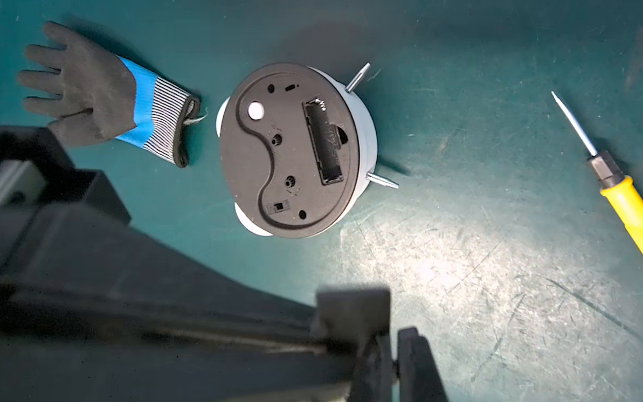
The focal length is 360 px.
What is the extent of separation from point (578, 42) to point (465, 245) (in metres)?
0.149

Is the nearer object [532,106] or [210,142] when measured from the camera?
[532,106]

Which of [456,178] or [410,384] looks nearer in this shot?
[410,384]

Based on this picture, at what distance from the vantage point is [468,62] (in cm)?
23.6

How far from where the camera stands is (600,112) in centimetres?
20.1

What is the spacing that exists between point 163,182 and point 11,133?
0.339 metres

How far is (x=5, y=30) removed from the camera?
0.523 meters

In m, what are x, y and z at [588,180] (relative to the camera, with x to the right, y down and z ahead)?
(0.175, -0.012, 0.212)

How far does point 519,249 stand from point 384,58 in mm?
165

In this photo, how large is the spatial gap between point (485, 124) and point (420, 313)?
148mm

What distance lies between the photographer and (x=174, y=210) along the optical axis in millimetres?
419

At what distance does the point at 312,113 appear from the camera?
255mm

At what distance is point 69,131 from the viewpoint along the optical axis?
0.444 metres

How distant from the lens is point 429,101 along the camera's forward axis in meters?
0.255

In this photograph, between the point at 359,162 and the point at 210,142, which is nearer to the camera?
the point at 359,162

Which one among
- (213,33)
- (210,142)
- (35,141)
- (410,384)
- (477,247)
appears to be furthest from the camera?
(210,142)

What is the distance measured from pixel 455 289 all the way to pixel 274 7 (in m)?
0.264

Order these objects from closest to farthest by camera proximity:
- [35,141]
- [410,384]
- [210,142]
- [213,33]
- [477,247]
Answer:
1. [410,384]
2. [35,141]
3. [477,247]
4. [213,33]
5. [210,142]

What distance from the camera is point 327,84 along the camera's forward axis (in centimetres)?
23.8

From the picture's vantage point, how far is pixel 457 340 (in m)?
0.279

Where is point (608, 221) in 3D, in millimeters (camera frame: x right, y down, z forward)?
(187, 13, 211)

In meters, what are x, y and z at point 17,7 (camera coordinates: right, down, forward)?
(-0.373, -0.228, 0.501)

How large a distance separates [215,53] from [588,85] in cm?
31.3
